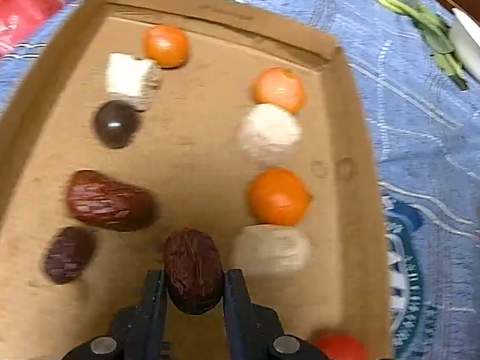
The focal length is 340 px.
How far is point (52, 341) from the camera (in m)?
0.14
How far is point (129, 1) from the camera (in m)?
0.24
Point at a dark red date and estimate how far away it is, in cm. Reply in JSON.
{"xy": [192, 270], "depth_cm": 11.8}
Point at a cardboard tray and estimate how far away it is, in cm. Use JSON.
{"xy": [20, 129], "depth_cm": 16.7}
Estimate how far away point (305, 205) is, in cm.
17.8
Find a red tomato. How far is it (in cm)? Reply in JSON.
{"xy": [341, 348], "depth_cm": 14.0}
